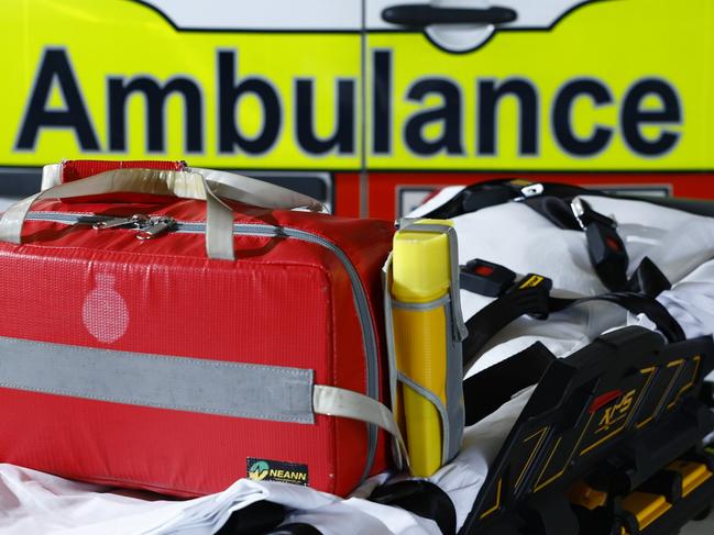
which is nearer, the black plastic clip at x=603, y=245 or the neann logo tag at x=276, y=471 The neann logo tag.
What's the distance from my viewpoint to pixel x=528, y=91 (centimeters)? 293.1 centimeters.
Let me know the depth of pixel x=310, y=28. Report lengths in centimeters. 293.9 centimeters.
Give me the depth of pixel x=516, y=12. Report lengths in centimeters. 291.6 centimeters.
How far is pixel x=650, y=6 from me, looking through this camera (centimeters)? 287.8 centimeters.
